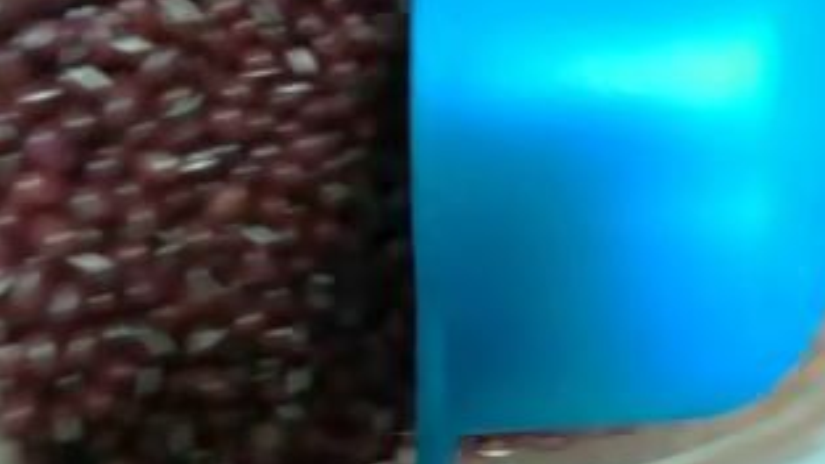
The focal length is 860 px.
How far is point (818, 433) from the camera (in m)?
0.214
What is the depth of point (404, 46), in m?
0.151
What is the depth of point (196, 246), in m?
0.133
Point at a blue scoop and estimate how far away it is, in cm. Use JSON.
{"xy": [631, 135], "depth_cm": 9.0}
